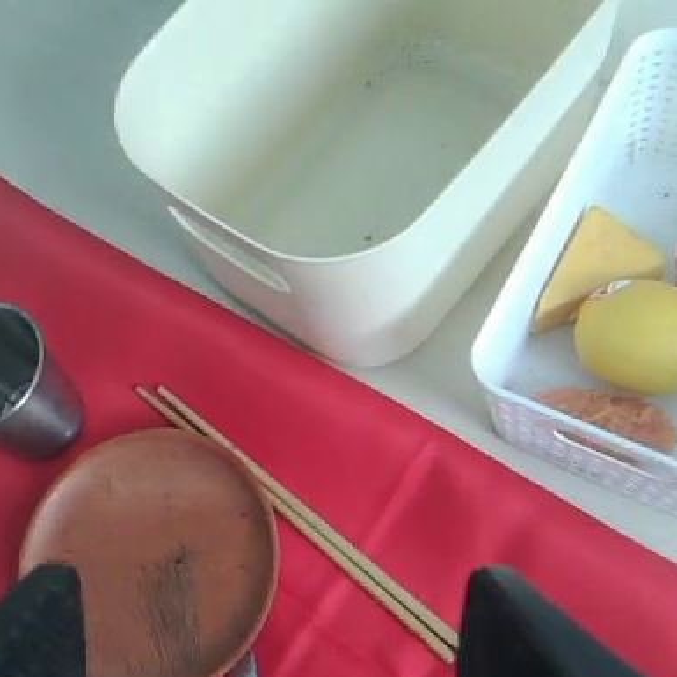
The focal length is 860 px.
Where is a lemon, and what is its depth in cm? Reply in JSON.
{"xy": [642, 329], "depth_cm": 42.1}
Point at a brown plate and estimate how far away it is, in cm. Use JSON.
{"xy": [160, 519], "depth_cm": 48.7}
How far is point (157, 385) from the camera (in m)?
0.52
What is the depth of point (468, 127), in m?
0.55
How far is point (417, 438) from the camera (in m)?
0.47
